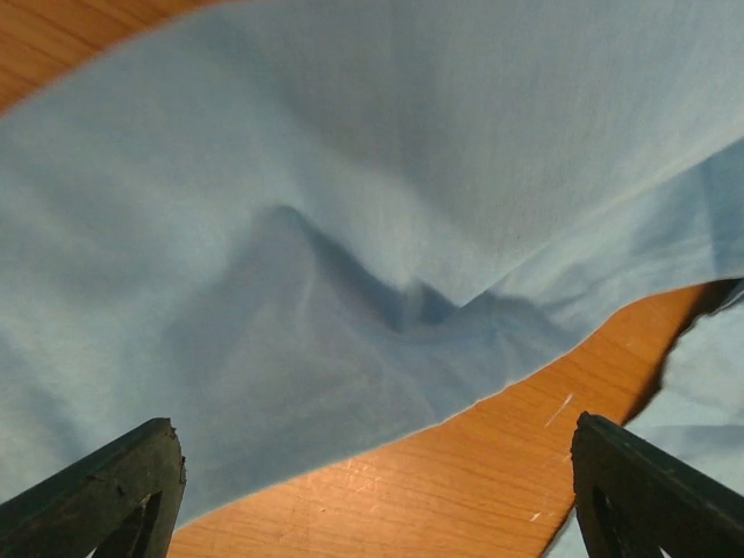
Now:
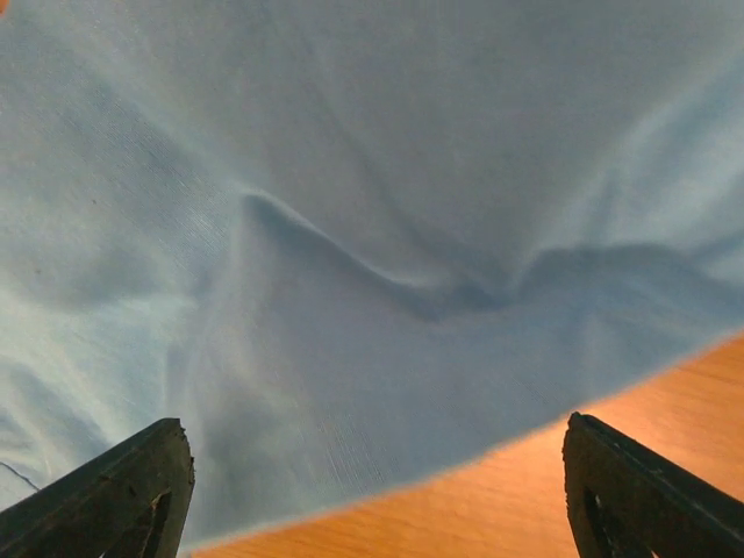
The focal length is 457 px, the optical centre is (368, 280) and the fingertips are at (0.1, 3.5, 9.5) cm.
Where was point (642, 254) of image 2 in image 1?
[517, 304]
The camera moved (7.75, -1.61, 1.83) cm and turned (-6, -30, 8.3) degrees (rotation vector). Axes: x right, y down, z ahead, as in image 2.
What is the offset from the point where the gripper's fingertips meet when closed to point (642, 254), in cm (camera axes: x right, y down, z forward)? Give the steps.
In image 1: (517, 304)
Lens distortion: small
With the camera's turn undone = (517, 304) rotated by (6, 30, -8.3) degrees = (876, 201)
Disparity in x = 876 - 642 = 234 px
Pixels from centre = 876 - 368 = 508 px
Depth = (focal length * move right - pixels from centre * move ahead) / disparity = (457 * 7.75 - 508 * 1.83) / 234 = (3541.75 - 929.64) / 234 = 2612.11 / 234 = 11.2 cm
Right of the camera = (x - centre x) * depth / focal length = (642 - 368) * 11.2 / 457 = 6.7 cm
Down from the camera = (y - centre y) * depth / focal length = (254 - 280) * 11.2 / 457 = -0.6 cm
Offset = (right, down, depth) - fingertips = (6.7, -0.6, 11.2) - (0.1, 3.5, 9.5) = (6.6, -4.1, 1.7) cm
Is that point where the fingertips would close? no
